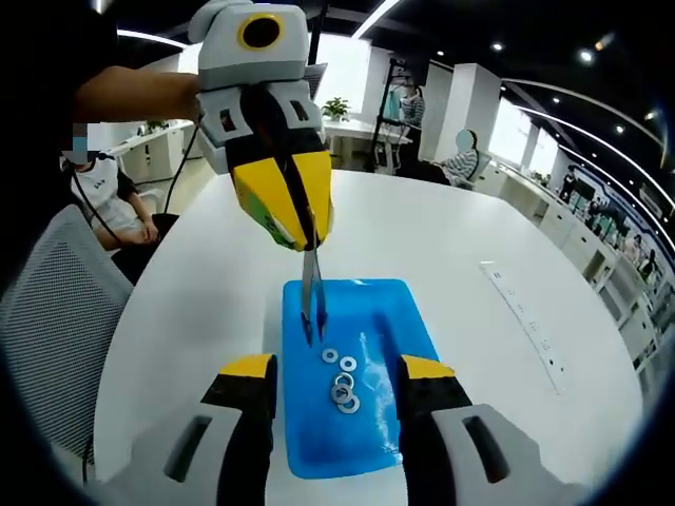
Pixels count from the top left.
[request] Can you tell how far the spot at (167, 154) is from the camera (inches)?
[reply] 84.9
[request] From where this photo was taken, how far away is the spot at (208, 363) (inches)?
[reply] 6.7
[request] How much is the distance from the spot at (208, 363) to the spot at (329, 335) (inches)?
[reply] 5.0
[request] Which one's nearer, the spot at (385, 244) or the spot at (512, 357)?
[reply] spot at (512, 357)
